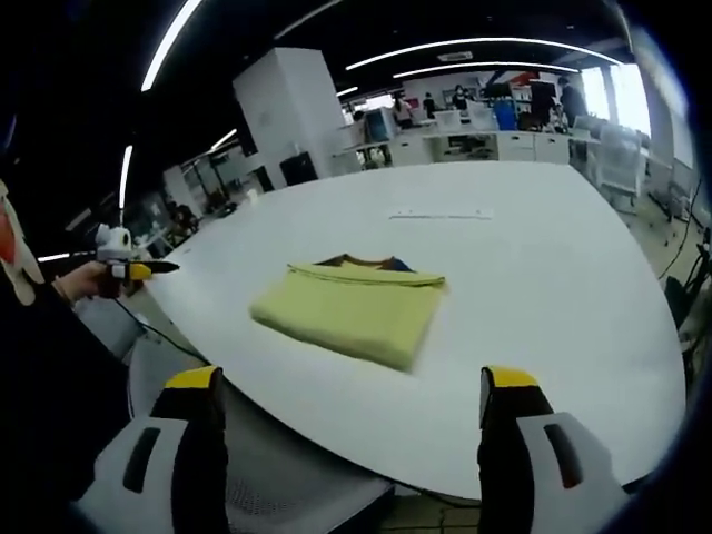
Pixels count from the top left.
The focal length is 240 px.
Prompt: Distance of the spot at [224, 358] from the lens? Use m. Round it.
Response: 0.39 metres

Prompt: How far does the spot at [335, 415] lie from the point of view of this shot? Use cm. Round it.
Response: 26 centimetres

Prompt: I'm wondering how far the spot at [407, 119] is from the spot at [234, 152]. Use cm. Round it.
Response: 551 centimetres

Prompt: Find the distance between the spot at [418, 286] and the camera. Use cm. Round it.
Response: 40 centimetres

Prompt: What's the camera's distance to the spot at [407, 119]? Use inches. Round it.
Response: 153 inches

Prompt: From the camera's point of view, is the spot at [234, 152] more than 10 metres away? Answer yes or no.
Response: no

